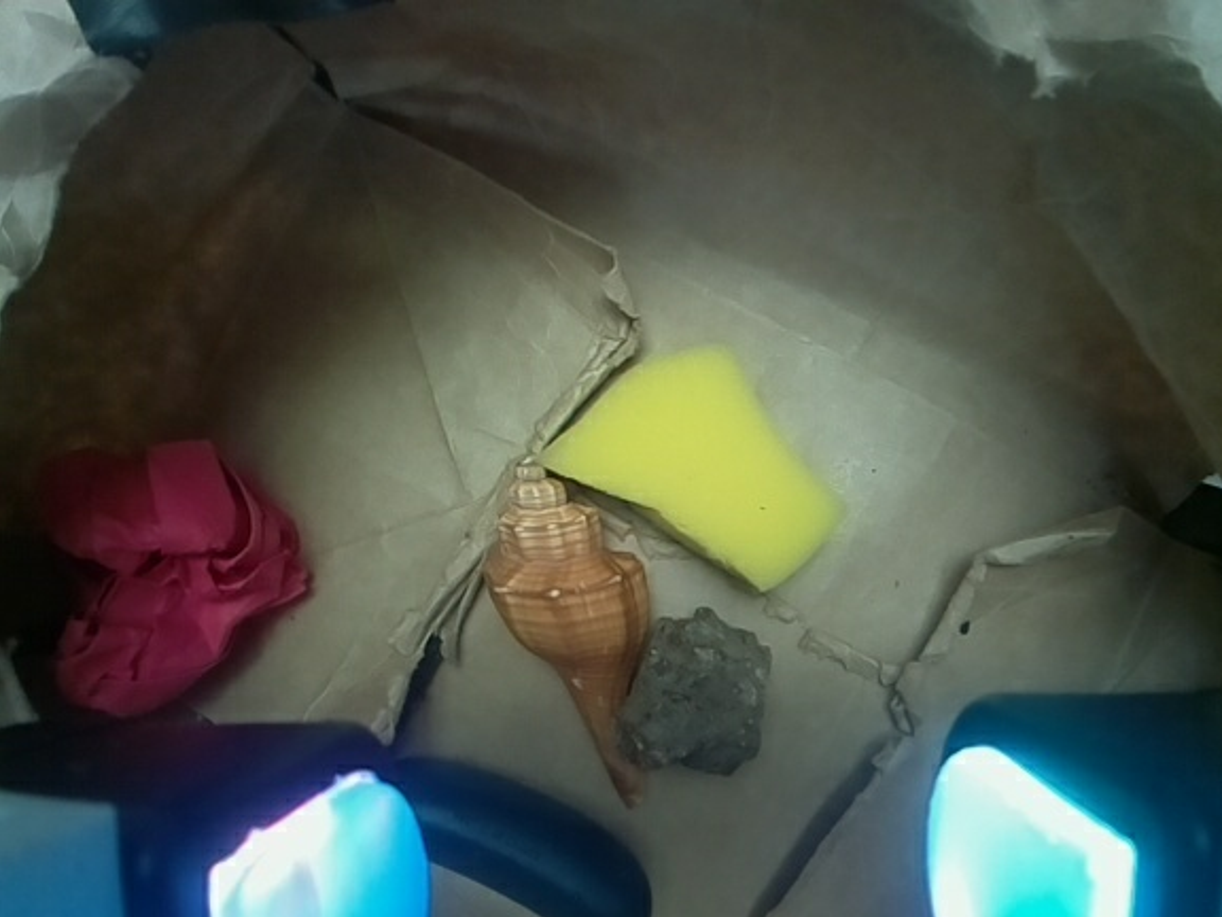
Quick one: depth of the rock near (692, 710)?
=> Around 0.147 metres.
I'm wondering whether the rock near (692, 710) is less wide than 0.01 metres.
=> No.
